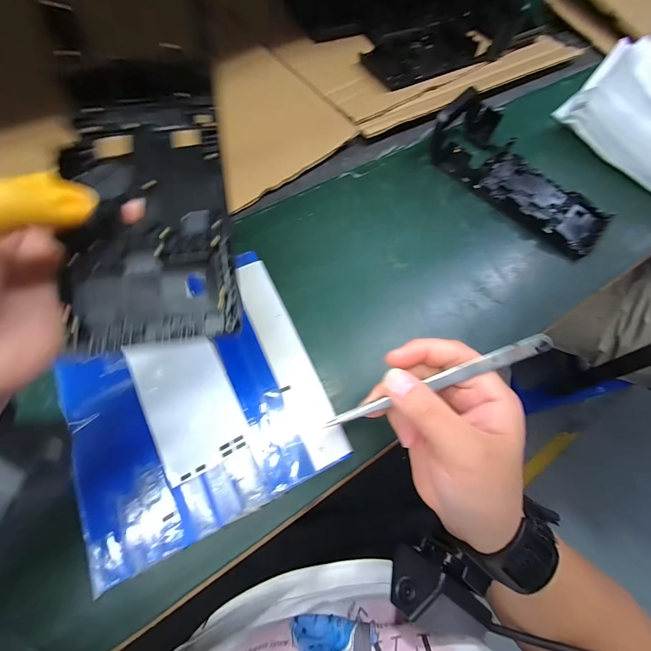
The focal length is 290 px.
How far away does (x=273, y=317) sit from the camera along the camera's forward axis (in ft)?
0.871

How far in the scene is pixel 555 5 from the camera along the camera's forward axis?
0.472 metres

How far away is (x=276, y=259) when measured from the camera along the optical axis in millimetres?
289

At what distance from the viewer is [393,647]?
0.578ft

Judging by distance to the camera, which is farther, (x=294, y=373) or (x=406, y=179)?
(x=406, y=179)

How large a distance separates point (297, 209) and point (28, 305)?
24.3 cm

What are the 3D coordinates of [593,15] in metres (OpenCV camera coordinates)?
(0.419, -0.484, 0.455)

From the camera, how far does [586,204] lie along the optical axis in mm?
338

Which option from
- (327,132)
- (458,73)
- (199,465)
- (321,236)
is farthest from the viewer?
(458,73)

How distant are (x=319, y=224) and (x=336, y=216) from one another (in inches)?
0.85

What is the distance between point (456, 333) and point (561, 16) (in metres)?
0.601

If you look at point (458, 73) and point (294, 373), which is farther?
point (458, 73)

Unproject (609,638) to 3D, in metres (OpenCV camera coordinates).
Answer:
(0.187, 0.206, 0.192)

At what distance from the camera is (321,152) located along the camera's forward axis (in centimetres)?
33.5

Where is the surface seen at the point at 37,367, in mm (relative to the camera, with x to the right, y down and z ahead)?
(-127, 19, 128)

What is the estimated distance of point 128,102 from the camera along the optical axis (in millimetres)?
155

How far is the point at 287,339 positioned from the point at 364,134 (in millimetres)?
266

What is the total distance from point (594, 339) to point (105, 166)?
0.797 meters

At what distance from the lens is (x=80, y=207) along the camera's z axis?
0.405 feet

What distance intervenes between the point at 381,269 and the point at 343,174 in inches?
5.15

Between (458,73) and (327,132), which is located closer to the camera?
(327,132)

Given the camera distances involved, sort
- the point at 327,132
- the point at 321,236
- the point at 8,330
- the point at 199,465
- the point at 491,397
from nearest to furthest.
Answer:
1. the point at 8,330
2. the point at 491,397
3. the point at 199,465
4. the point at 321,236
5. the point at 327,132

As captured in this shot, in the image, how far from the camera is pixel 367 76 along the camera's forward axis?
15.17 inches
